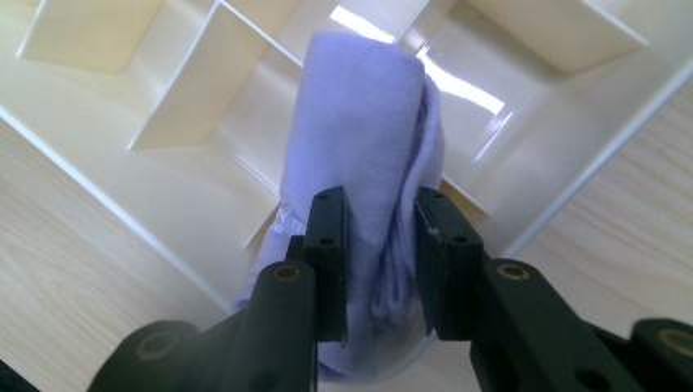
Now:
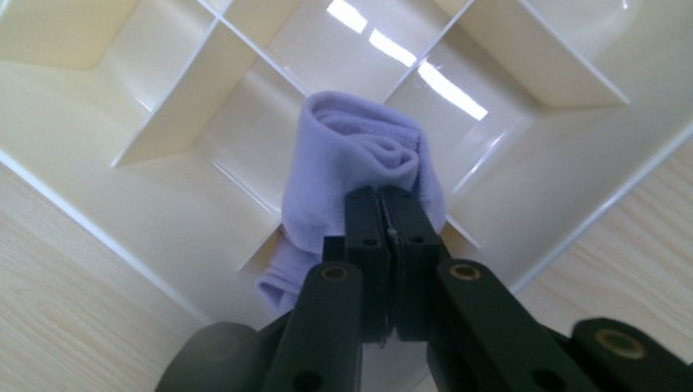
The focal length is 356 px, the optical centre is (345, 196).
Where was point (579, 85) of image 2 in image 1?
[591, 37]
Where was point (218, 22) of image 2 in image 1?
[218, 4]
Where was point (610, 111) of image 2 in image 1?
[627, 58]
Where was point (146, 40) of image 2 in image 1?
[166, 42]
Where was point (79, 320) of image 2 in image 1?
[111, 314]
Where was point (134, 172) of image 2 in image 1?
[149, 156]
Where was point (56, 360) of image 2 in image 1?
[92, 352]
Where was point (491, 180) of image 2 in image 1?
[507, 154]
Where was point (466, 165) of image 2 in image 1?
[481, 142]
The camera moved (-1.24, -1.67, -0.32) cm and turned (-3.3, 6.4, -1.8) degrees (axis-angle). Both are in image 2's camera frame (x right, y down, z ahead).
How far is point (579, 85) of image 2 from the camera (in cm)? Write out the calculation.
Match in image 1: (591, 37)
Lens distortion: small
With the camera's turn undone = (591, 37) rotated by (3.3, -6.4, 1.8) degrees = (546, 31)
Shift in y = 31 − 85 = -54 px
Pixels from centre = 31 − 196 = -165 px
Depth = (focal length × move down − pixels from centre × move ahead) ÷ shift = (356 × (-1.67) − (-165) × (-0.32)) ÷ (-54) = (-594.52 − 52.8) ÷ (-54) = -647.32 ÷ (-54) = 12.0 cm
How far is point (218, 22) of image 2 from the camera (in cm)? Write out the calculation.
Match in image 1: (218, 4)
Lens distortion: small
With the camera's turn undone = (218, 4) rotated by (3.3, -6.4, 1.8) degrees = (173, -39)
Shift in y = -39 − 22 = -61 px
Pixels from centre = -39 − 196 = -235 px
Depth = (focal length × move down − pixels from centre × move ahead) ÷ shift = (356 × (-1.67) − (-235) × (-0.32)) ÷ (-61) = (-594.52 − 75.2) ÷ (-61) = -669.72 ÷ (-61) = 11.0 cm
